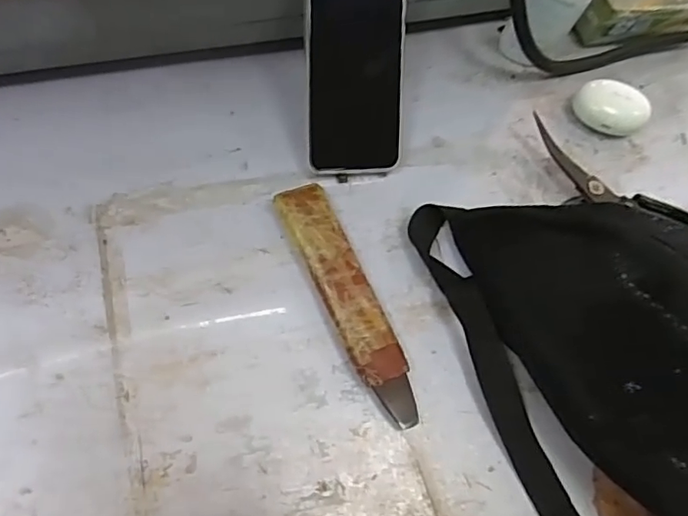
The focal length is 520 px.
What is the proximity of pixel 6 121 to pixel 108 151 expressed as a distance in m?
0.090

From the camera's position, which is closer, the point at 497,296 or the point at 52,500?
the point at 52,500

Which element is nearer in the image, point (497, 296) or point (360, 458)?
point (360, 458)

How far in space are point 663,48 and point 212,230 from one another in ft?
1.526

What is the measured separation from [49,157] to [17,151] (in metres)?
0.028

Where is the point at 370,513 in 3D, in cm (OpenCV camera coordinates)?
(1.5, 16.2, 33.7)

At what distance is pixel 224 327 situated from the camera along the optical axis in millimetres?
366

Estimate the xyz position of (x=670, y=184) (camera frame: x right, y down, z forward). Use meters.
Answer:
(0.260, -0.058, 0.497)

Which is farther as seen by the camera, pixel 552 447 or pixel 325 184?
pixel 325 184

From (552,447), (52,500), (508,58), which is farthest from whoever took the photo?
(508,58)

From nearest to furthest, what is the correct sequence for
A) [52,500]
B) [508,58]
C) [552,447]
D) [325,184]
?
[52,500], [552,447], [325,184], [508,58]

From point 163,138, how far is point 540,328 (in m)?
0.314

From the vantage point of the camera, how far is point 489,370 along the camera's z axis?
1.235 feet

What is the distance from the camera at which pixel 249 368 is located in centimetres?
35.8

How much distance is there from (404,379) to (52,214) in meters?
0.287

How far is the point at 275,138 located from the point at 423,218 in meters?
0.138

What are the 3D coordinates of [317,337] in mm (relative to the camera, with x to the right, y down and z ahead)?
(-22, 58, 379)

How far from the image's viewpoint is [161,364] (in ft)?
1.137

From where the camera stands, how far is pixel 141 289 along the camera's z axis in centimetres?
36.6

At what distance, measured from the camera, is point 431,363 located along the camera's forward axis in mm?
389

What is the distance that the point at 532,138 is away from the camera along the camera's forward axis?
1.612ft

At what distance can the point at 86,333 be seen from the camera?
343 mm

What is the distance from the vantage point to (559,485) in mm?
369
